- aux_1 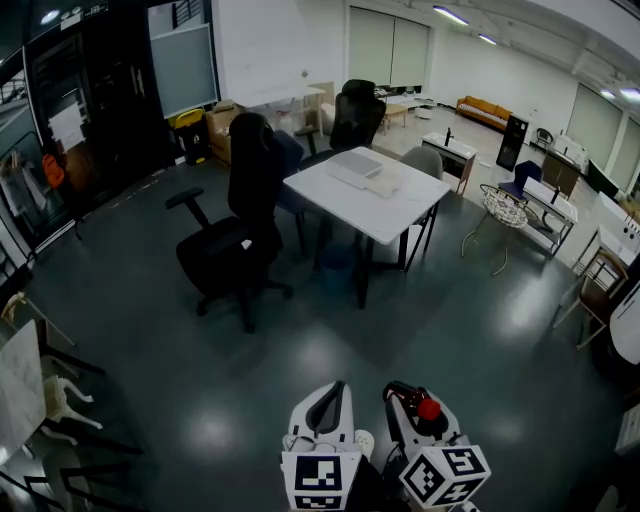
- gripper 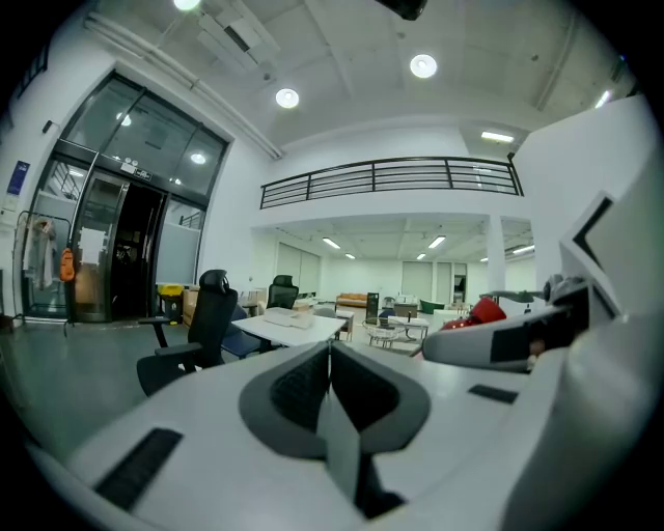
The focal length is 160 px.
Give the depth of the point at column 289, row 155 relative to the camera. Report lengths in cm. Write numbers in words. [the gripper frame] Three hundred ninety-one centimetres
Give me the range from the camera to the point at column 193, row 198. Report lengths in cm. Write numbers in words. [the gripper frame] Two hundred fifty-six centimetres
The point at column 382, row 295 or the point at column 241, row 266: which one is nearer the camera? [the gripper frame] The point at column 241, row 266
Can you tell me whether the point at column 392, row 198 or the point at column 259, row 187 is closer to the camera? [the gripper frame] The point at column 392, row 198
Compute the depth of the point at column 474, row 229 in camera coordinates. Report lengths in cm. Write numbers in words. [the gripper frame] Three hundred four centimetres
